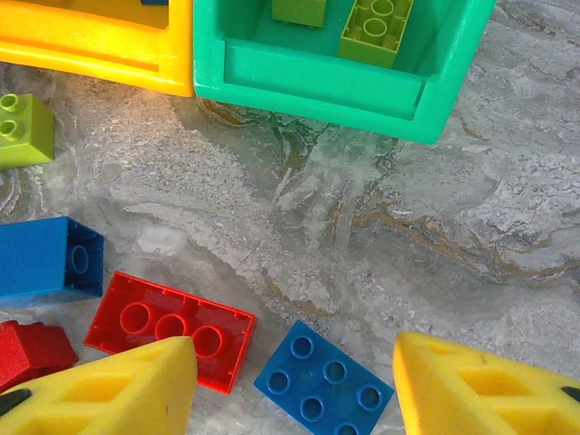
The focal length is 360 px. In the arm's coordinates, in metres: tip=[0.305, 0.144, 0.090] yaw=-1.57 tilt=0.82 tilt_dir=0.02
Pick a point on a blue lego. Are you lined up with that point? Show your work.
Blue lego: at (331, 394)
Where the gripper would land, going straight down: (297, 353)
Gap right in the image ~ 0.013 m
Gap up in the image ~ -0.015 m
Image right, in the arm's axes = (cos(yaw), sin(yaw)) = (cos(-1.57), sin(-1.57)) = (0.001, -1.000)
Image up, in the arm's axes = (-sin(yaw), cos(yaw)) = (1.000, 0.001)
Move = gap right * image right + gap up * image up = 0.013 * (0.001, -1.000) + (-0.015) * (1.000, 0.001) = (-0.015, -0.013) m
Goal = tip + move = (0.305, 0.144) + (-0.015, -0.013) = (0.290, 0.131) m
Length of the move = sqrt((-0.015)**2 + (-0.013)**2) = 0.01985 m
Lined up (within 0.02 m)? 0.01985 < 0.02, so yes
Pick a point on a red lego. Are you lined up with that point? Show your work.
Red lego: at (140, 312)
Where the gripper would land, going straight down: (297, 353)
Gap right in the image ~ -0.068 m
Gap up in the image ~ 0.018 m
Image right, in the arm's axes = (cos(yaw), sin(yaw)) = (cos(-1.57), sin(-1.57)) = (0.001, -1.000)
Image up, in the arm's axes = (-sin(yaw), cos(yaw)) = (1.000, 0.001)
Move = gap right * image right + gap up * image up = -0.068 * (0.001, -1.000) + 0.018 * (1.000, 0.001) = (0.018, 0.068) m
Goal = tip + move = (0.305, 0.144) + (0.018, 0.068) = (0.323, 0.212) m
Length of the move = sqrt(0.018**2 + 0.068**2) = 0.070 m
Lined up (within 0.02 m)? 0.070 >= 0.02, so no
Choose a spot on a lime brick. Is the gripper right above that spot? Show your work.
Lime brick: at (27, 121)
Where the gripper would land, going straight down: (297, 353)
Gap right in the image ~ -0.137 m
Gap up in the image ~ 0.113 m
Image right, in the arm's axes = (cos(yaw), sin(yaw)) = (cos(-1.57), sin(-1.57)) = (0.001, -1.000)
Image up, in the arm's axes = (-sin(yaw), cos(yaw)) = (1.000, 0.001)
Move = gap right * image right + gap up * image up = -0.137 * (0.001, -1.000) + 0.113 * (1.000, 0.001) = (0.113, 0.137) m
Goal = tip + move = (0.305, 0.144) + (0.113, 0.137) = (0.418, 0.281) m
Length of the move = sqrt(0.113**2 + 0.137**2) = 0.178 m
Lined up (within 0.02 m)? 0.178 >= 0.02, so no
